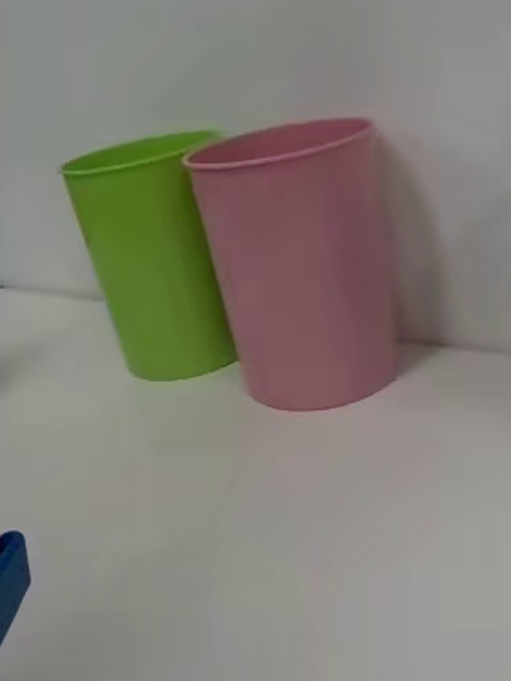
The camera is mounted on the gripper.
[request] closer to camera: the surface at (x=410, y=433) or the surface at (x=124, y=618)? Return JSON.
[reply] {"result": "surface at (x=124, y=618)"}
[request] Which has the larger depth value, the surface at (x=226, y=631) or the surface at (x=180, y=505)? Return JSON.
[reply] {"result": "surface at (x=180, y=505)"}
[request] Tell me how far into the scene the surface at (x=293, y=296) sits, measured from the camera. Answer in mm. Roughly is fine. Return JSON.
[reply] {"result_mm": 555}
[request] How far off is the surface at (x=437, y=198) from whoever took this picture (mm)? Roughly is fine. Return JSON.
[reply] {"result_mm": 596}
[request] how far is it the surface at (x=124, y=618) to the surface at (x=437, y=198)
Answer in mm. Roughly is fine. Return JSON.
[reply] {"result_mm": 403}
[request] The surface at (x=226, y=631) is how far from the surface at (x=410, y=433) (mm)? Roughly is fine. Return JSON.
[reply] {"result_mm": 215}
[request] Depth of the surface at (x=306, y=462) from the viewer (mm)? Roughly is fine. Return JSON.
[reply] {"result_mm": 548}
